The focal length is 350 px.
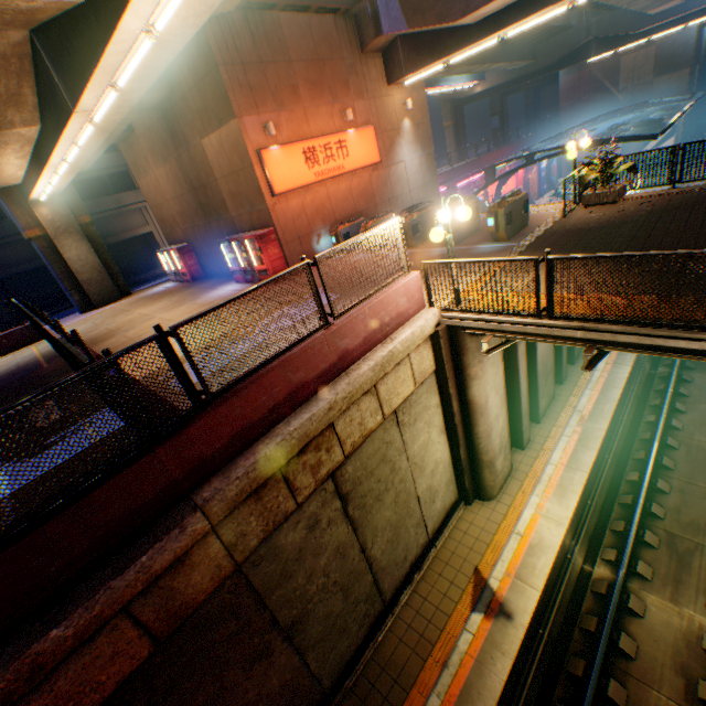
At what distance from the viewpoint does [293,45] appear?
1348 cm

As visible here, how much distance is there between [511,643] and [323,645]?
3987 millimetres

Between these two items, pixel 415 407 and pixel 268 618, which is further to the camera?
pixel 415 407

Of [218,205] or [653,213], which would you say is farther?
[218,205]

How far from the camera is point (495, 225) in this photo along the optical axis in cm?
1093

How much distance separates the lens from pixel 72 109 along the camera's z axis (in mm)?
8570

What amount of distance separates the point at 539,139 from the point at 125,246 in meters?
47.3

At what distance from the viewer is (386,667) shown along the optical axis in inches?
303

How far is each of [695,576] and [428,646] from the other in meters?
6.84

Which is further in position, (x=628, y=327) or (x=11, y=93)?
(x=11, y=93)

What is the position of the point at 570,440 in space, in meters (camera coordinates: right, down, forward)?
(7.14, 2.87, 11.57)

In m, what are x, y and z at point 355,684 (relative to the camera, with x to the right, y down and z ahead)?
(0.06, 7.13, 7.60)

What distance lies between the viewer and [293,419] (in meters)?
5.69

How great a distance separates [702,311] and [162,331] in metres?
7.31

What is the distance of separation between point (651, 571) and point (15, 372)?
70.3 feet

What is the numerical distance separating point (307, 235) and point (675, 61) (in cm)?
4890

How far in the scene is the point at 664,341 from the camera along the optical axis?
5320 millimetres

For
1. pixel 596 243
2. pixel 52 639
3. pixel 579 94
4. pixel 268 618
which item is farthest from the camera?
pixel 579 94

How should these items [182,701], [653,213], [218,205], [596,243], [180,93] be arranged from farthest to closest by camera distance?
[218,205]
[180,93]
[653,213]
[596,243]
[182,701]

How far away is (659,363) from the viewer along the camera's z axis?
15.3 m

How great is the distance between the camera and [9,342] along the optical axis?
54.7 ft

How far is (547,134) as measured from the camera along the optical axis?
43281 mm

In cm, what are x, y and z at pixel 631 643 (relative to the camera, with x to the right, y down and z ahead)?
(621, 648, 787)
